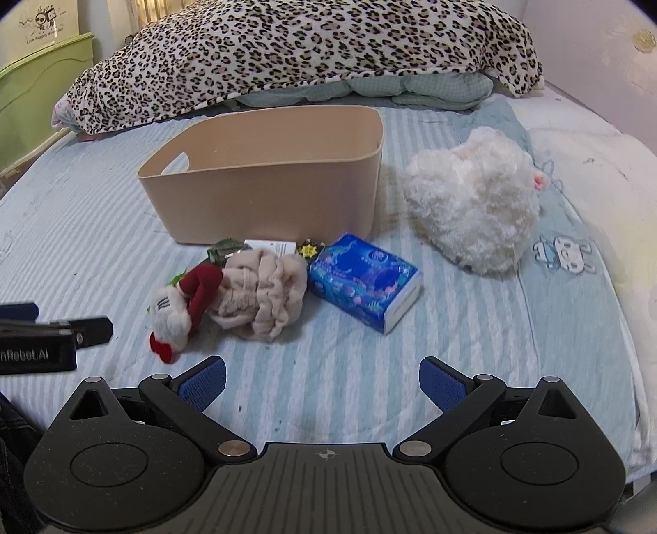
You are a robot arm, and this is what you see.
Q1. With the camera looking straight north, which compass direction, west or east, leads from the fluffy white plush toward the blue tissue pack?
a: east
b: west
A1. b

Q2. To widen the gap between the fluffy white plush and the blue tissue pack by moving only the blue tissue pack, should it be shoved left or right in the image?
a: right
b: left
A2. b

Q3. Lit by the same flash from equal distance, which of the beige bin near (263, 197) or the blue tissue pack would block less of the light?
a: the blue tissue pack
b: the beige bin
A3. a

